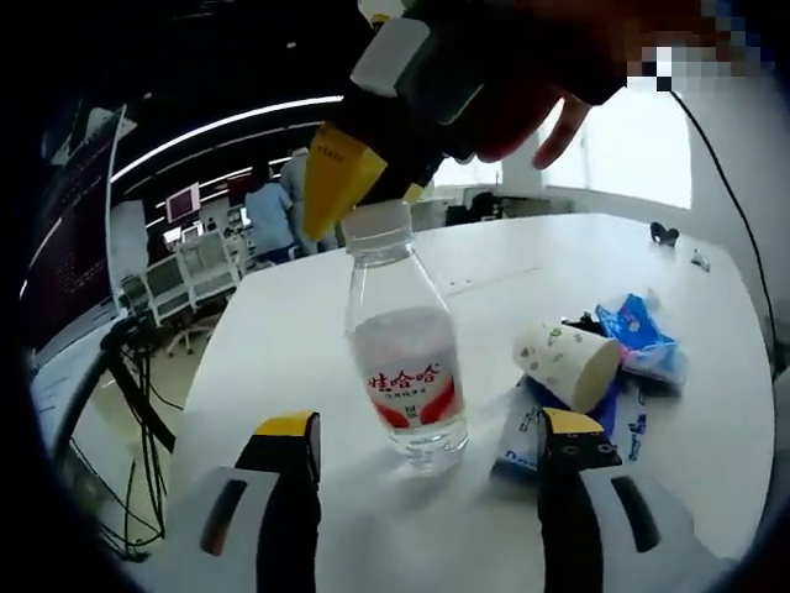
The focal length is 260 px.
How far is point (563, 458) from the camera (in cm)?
6.9
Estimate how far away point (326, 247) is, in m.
2.522
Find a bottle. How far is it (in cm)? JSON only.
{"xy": [399, 324], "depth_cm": 11.6}
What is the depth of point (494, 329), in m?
0.338
